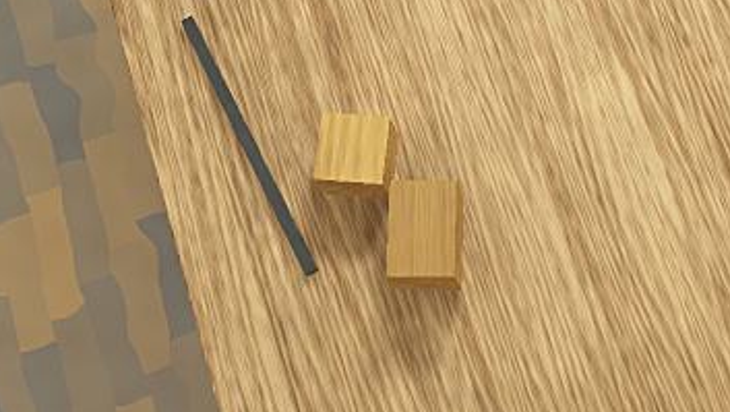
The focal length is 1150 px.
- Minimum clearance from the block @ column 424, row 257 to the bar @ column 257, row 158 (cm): 6.4
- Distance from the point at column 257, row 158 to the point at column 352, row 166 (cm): 10.1
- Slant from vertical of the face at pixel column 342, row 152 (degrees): 90
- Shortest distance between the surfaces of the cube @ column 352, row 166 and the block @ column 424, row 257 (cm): 0.7
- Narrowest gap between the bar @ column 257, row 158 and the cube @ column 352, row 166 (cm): 3.3
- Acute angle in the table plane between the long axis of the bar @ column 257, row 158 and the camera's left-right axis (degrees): 63
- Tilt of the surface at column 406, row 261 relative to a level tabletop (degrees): 0
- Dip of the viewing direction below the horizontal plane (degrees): 75
